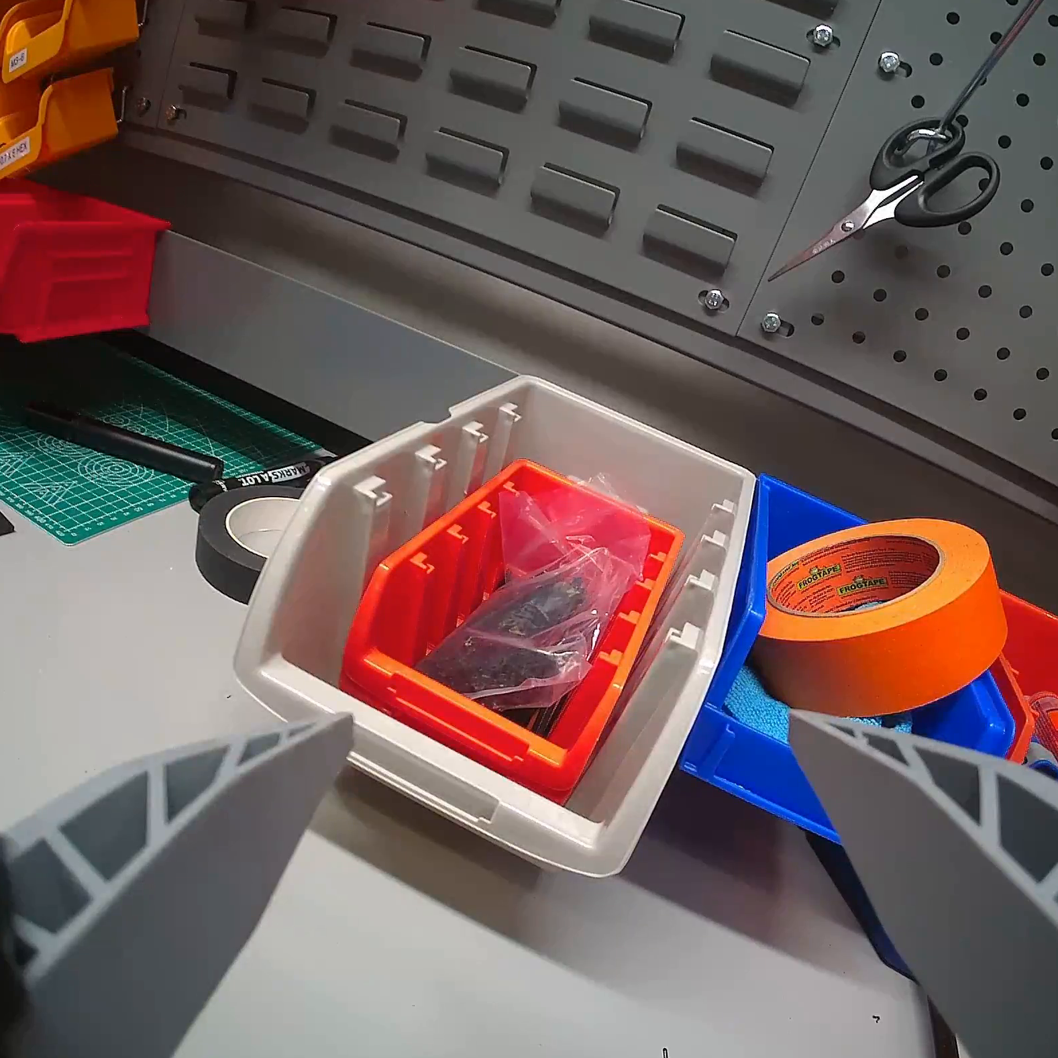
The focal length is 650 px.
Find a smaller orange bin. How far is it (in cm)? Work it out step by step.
Pixel: (425, 590)
Edges: (385, 559), (631, 671)
Size in pixels = √((631 - 385)² + (671 - 559)²) = 270 px
Real size ≈ 10.1 cm
Distance = focal length × real size / size in pixels = 650 × 10.1 / 270 = 24.3 cm
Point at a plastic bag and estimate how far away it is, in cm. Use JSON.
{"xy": [574, 548], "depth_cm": 34.5}
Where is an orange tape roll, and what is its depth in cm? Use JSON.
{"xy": [884, 617], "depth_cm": 24.0}
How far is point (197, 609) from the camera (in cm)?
35.0
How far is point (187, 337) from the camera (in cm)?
44.8
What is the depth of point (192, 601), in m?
0.354
